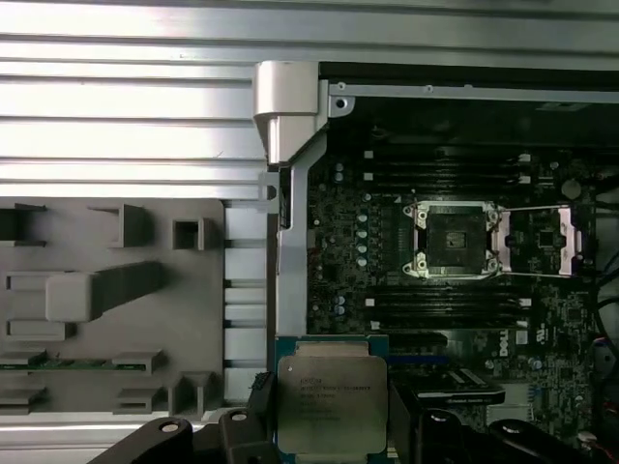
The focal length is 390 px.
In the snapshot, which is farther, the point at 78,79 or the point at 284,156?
the point at 78,79

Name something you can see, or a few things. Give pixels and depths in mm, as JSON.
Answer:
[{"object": "metal-framed socket", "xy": [454, 239], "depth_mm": 367}]

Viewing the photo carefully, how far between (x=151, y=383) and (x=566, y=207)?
0.41 meters

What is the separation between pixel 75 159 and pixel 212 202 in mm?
141

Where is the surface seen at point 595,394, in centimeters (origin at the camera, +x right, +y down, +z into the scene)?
(28.4, 15.6, 37.5)

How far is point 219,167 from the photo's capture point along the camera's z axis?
378 millimetres

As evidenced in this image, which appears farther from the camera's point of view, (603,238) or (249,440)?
(603,238)

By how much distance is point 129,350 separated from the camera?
369mm

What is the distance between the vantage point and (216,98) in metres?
0.38

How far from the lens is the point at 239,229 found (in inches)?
14.93

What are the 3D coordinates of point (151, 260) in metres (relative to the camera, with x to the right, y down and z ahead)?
(-0.152, 0.023, 0.370)

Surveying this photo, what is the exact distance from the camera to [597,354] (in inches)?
14.87

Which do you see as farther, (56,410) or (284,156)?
(56,410)

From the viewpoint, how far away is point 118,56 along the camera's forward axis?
0.37 m

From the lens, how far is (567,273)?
0.32m

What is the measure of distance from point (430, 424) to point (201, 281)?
11.79 inches

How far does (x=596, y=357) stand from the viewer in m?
0.38

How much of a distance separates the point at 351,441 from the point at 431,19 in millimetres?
396
